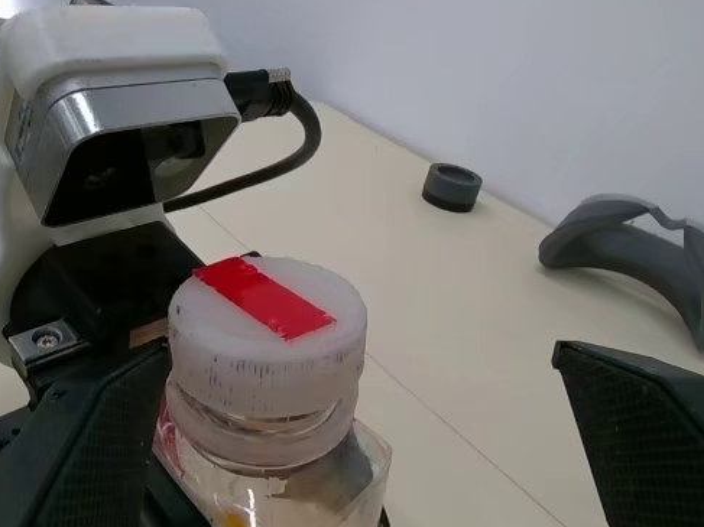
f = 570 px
The cap at (245,366) has a width of 3.8 cm.
The photo places the bottle at (260,436) at a depth of 11.0 cm.
In camera coordinates, the cap at (245,366) has a depth of 10.1 cm.
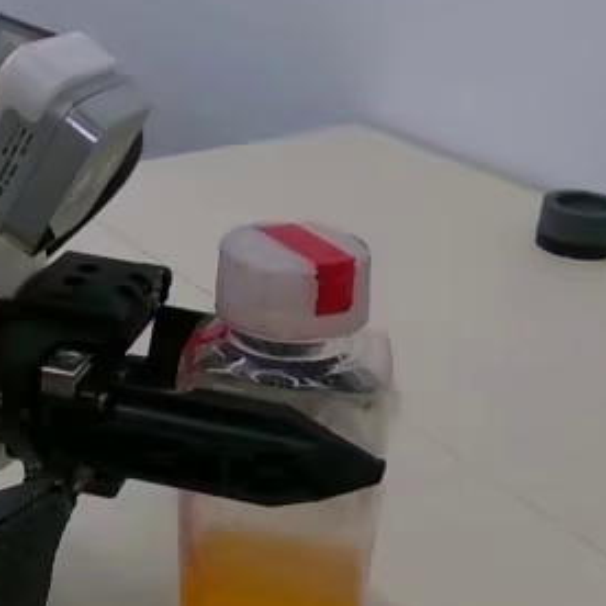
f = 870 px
The photo places the bottle at (271,578) at a depth of 23.8 cm.
In camera coordinates, the cap at (290,282) has a depth of 19.9 cm.
